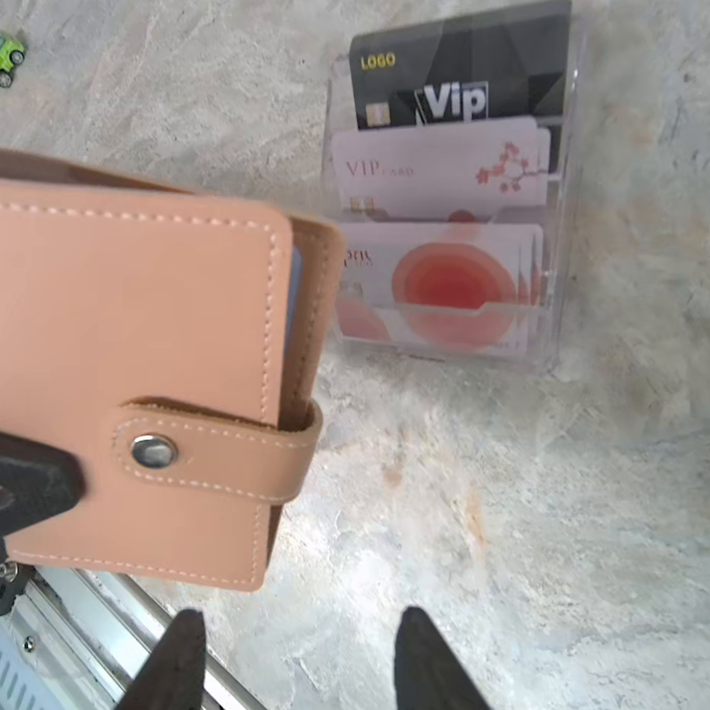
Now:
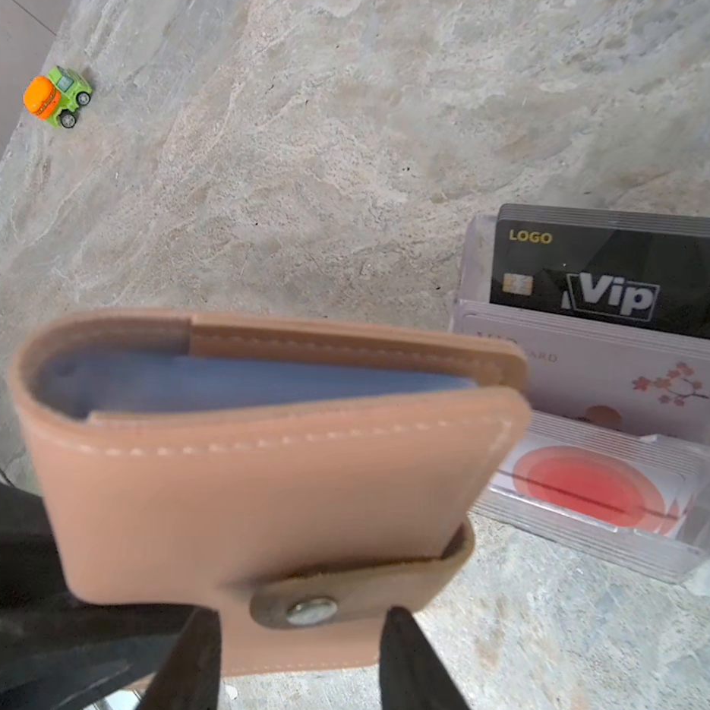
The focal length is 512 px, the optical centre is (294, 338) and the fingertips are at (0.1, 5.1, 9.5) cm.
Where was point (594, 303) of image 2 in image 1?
[441, 116]
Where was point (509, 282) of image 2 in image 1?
[371, 115]
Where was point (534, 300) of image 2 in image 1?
[393, 126]
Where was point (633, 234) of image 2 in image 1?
[456, 35]
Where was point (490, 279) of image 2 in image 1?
[355, 114]
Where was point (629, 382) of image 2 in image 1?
[473, 177]
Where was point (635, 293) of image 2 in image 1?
[471, 96]
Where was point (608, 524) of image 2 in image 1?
[473, 312]
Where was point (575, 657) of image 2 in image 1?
[467, 460]
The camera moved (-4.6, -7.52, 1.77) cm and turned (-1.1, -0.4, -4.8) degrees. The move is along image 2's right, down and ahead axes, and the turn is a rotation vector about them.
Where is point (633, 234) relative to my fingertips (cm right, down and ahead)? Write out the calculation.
Same point in image 1: (456, 35)
Lens distortion: small, but non-square pixels can throw off triangulation
Estimated depth ≈ 18.2 cm
Right of the camera ≈ 12.1 cm
Down from the camera ≈ -3.5 cm
Offset = (right, down, depth) − fingertips = (12.1, -3.5, 18.2) − (0.1, 5.1, 9.5) = (12.0, -8.6, 8.7) cm
Would closing now pinch that exact spot? no
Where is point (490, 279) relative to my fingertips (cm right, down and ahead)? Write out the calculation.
Same point in image 1: (355, 114)
Lens distortion: small, but non-square pixels can throw off triangulation
Estimated depth ≈ 21.9 cm
Right of the camera = (x − centre x) × depth ÷ focal length = (490 − 294) × 21.9 ÷ 512 = 8.4 cm
Down from the camera = (y − centre y) × depth ÷ focal length = (279 − 338) × 21.9 ÷ 512 = -2.5 cm
Offset = (right, down, depth) − fingertips = (8.4, -2.5, 21.9) − (0.1, 5.1, 9.5) = (8.3, -7.6, 12.4) cm
Would closing now pinch that exact spot? no
